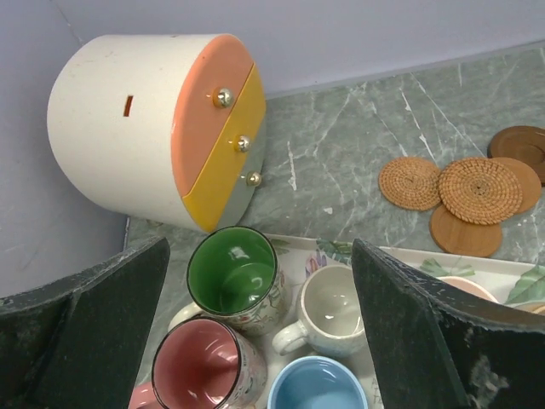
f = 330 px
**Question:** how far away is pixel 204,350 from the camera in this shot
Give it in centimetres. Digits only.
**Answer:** 38.6

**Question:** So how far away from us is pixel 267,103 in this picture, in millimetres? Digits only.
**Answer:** 649

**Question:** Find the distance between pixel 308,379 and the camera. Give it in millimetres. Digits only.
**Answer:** 376

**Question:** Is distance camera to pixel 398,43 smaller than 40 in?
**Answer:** yes

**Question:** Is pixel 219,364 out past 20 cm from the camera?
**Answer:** yes

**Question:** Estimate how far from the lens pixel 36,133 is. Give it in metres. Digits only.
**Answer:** 0.417

